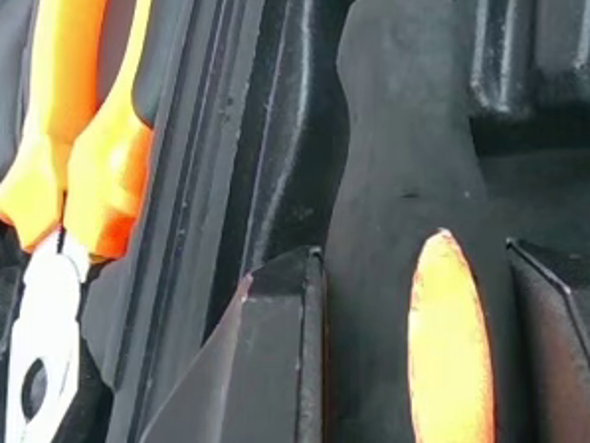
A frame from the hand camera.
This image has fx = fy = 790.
Along the viewing direction, how far away is the spot at 147,127? Maybe 14.2 cm.
How far is the spot at 569,62 from me, looking through this camera? About 10.4 cm.
depth from camera for the black-orange screwdriver seen at 424,368 7.6 cm from the camera.
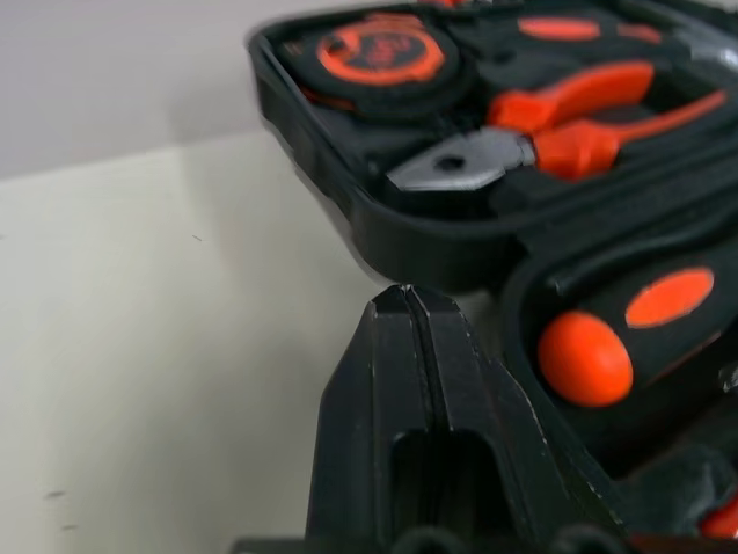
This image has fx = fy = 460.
Along the viewing direction, how far away is the hinge seen at 517,256? Maybe 11.7 cm.
How far is the spot at 173,329 from me, looking through this camera? About 11.7 cm.
depth from camera for the spot at 667,481 8.3 cm from the camera.
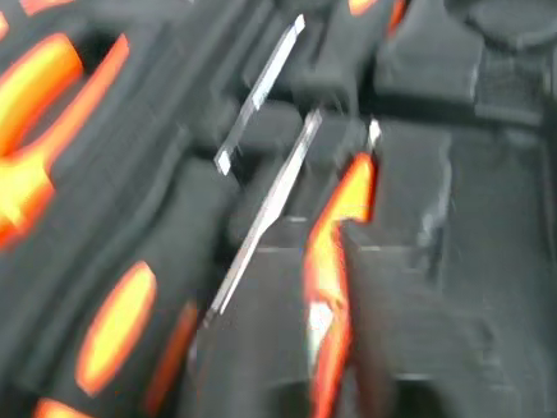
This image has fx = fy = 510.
Along the viewing direction, how far away is the spot at 132,10? Maybe 20.2 cm.
How far is the spot at 497,177 from me, looking through this camera? About 15.4 cm.
depth from camera for the spot at 449,322 6.7 cm from the camera.
